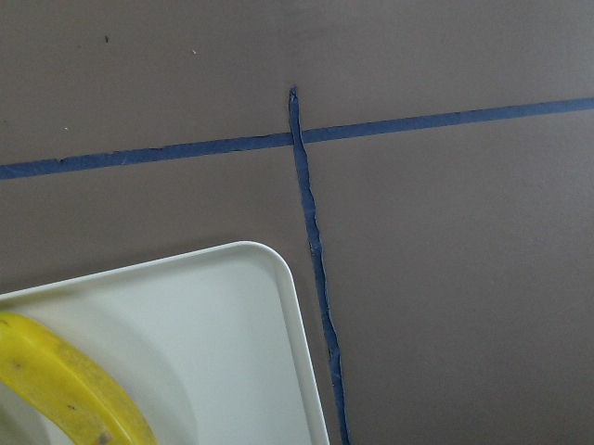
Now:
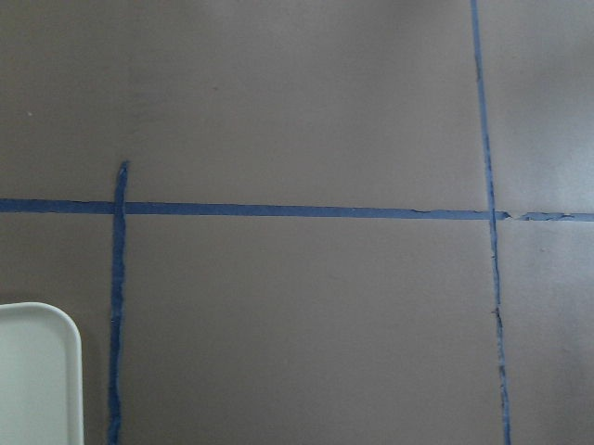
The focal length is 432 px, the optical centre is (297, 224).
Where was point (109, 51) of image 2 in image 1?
out of view
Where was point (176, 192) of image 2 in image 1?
[349, 112]
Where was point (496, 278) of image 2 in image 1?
out of view
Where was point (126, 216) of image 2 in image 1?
[305, 145]
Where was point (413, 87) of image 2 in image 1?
out of view
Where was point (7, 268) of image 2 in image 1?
[208, 213]
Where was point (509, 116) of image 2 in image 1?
out of view
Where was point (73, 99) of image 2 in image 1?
[232, 30]
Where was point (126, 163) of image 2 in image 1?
[295, 89]
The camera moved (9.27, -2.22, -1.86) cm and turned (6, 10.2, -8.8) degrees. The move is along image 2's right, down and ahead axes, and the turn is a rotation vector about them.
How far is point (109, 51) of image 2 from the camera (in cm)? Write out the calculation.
Match in image 1: out of view, so can't triangulate
Depth: about 36.0 cm
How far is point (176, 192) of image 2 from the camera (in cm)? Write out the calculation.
Match in image 1: (349, 112)
Lens distortion: small
Without the rotation = (349, 112) rotated by (-6, -10.2, 8.8) degrees = (284, 163)
Disparity in x = 284 - 176 = 108 px
Pixels from centre = 284 - 297 = -13 px
Depth = (focal length * move right - pixels from centre * move ahead) / disparity = (432 * 9.27 - (-13) * (-1.86)) / 108 = (4004.64 - 24.18) / 108 = 3980.46 / 108 = 36.9 cm
